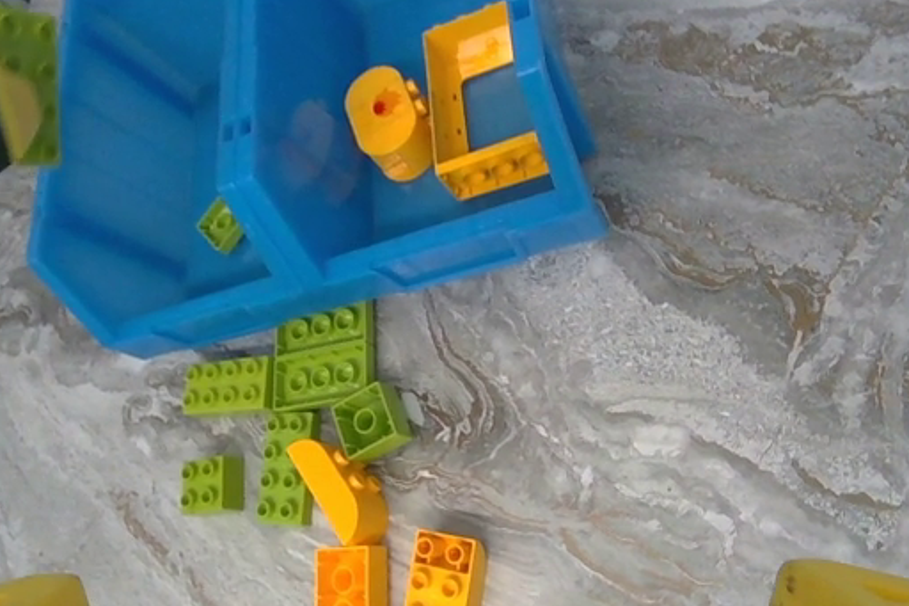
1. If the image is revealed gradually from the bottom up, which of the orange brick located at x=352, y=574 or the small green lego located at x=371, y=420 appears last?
the small green lego
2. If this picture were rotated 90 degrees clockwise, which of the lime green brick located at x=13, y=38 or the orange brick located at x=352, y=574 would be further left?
the orange brick
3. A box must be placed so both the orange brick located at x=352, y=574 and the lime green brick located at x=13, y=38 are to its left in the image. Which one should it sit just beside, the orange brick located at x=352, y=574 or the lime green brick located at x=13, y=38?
the orange brick
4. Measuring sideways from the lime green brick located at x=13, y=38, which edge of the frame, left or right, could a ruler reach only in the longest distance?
right
